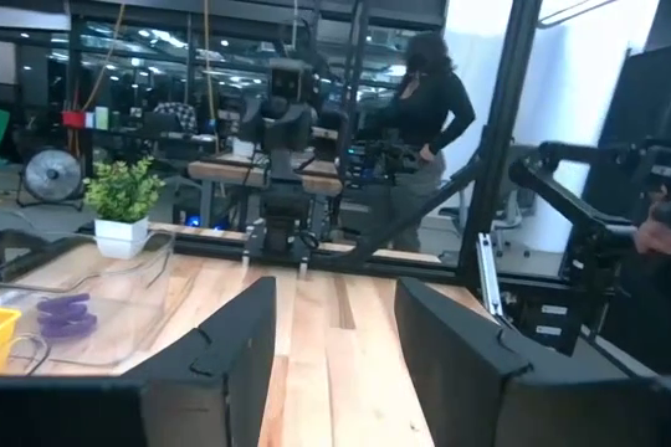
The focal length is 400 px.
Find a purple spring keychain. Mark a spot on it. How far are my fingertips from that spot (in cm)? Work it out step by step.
Where the fingertips would meet: at (339, 297), depth ≈ 11.0 cm
Purple spring keychain: at (66, 320), depth ≈ 47.1 cm
Forward = object depth - fingertip depth = 47.1 - 11.0 = 36.1 cm
Right of the fingertips ≈ -28.8 cm
Down from the fingertips ≈ 9.2 cm
Straight-line distance = √(forward² + right² + down²) = √(36.1² + (-28.8)² + 9.2²) = 47.1 cm
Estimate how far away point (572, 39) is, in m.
3.240
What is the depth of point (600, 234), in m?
0.736
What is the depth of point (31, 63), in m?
3.838
